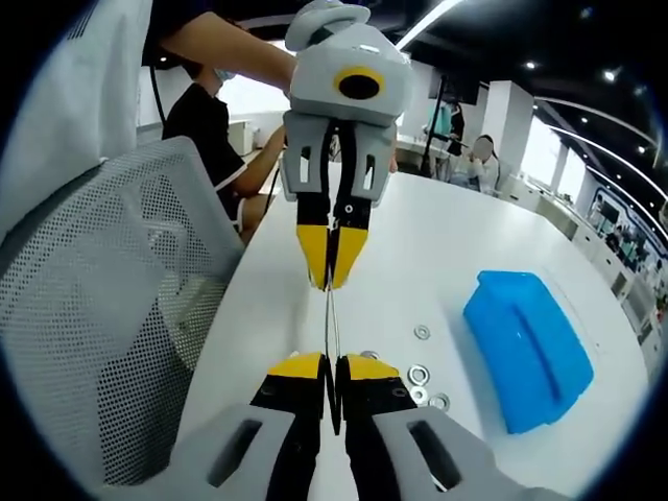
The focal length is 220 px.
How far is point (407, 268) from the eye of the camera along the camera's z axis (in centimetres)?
26.5

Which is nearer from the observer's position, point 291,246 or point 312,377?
point 312,377

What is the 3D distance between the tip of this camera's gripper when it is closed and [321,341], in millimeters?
50

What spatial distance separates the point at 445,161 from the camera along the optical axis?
6.630 feet

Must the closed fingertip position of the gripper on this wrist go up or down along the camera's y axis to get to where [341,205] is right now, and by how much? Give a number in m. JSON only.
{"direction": "up", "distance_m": 0.096}

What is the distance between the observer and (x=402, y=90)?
0.106 meters

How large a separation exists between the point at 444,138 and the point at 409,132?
226.2cm

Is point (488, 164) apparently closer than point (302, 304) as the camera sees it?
No

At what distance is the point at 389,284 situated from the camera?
23.9 cm

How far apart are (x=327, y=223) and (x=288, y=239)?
5.86 inches

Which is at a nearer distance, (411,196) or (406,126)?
(411,196)

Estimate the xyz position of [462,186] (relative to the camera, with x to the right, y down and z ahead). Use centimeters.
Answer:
(128.5, -70.3, 189.5)

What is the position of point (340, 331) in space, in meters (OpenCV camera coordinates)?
(0.004, 0.065, 0.183)

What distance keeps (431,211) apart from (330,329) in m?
0.363

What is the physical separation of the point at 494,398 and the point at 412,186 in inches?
21.31

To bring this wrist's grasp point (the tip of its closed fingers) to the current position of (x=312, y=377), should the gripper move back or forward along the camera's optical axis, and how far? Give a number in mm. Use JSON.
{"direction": "back", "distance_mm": 42}

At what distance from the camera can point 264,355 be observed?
0.505 feet

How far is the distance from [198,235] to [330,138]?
170 mm

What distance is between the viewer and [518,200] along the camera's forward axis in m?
2.486

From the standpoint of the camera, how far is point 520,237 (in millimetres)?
426

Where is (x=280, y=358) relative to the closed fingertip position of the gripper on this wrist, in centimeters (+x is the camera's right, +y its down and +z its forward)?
(-4.7, 1.8, 2.9)

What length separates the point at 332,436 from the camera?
109 millimetres

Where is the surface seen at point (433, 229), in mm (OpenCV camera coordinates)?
(174, -48, 366)

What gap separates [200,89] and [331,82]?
60.8 centimetres

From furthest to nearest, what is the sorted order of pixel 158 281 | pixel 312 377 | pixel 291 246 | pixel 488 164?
pixel 488 164
pixel 291 246
pixel 158 281
pixel 312 377

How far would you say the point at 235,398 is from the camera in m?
0.120

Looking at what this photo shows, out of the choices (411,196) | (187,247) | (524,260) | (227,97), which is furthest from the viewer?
(227,97)
